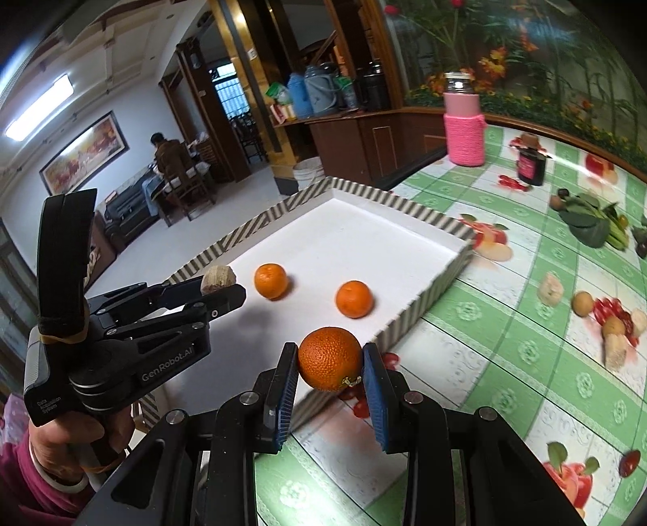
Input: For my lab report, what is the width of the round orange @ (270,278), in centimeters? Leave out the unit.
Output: 3.5
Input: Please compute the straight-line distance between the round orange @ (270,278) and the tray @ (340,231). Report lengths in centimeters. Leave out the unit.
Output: 11.5
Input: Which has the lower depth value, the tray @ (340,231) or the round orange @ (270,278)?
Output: round orange
